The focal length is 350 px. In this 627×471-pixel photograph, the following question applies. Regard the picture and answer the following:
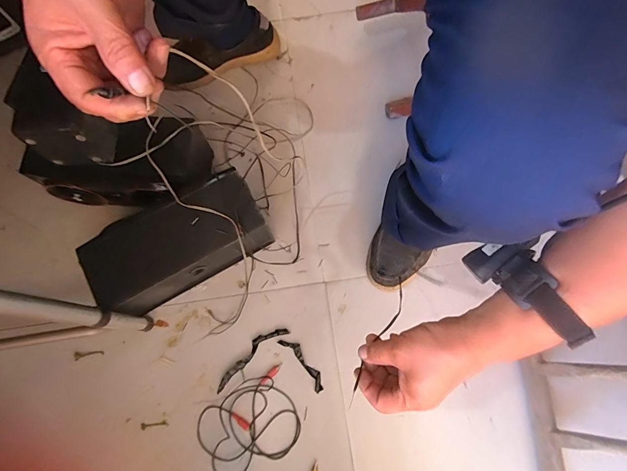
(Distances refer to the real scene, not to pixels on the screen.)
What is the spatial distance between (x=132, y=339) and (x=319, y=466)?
38.1 centimetres

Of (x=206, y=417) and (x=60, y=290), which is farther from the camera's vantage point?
(x=60, y=290)

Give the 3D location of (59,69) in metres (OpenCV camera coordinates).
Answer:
(-0.166, -0.108, 0.227)

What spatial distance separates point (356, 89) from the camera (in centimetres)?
76.2

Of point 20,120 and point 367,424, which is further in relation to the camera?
point 367,424

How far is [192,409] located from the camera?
582 mm

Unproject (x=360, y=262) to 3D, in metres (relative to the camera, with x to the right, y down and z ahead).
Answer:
(0.085, 0.048, 0.646)

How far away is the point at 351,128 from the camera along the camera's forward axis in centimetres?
73.9

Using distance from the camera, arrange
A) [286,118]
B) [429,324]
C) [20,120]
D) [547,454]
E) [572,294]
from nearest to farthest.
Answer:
1. [572,294]
2. [429,324]
3. [20,120]
4. [547,454]
5. [286,118]

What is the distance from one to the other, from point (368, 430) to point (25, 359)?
23.38 inches

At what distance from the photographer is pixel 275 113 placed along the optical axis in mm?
730

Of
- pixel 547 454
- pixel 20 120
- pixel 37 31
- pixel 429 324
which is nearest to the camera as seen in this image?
pixel 37 31

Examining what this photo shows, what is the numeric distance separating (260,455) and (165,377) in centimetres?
20.3

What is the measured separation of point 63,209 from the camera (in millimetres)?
801

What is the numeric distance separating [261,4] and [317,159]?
413 mm

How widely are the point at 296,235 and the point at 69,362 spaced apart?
0.45 meters

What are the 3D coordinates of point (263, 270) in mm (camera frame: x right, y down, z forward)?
(-92, 64, 648)

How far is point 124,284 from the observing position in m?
0.54

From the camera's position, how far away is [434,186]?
252mm

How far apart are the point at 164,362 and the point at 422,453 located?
454 mm

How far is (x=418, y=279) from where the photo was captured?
0.65 meters

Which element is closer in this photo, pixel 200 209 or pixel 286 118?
pixel 200 209

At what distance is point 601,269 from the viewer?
10.28 inches
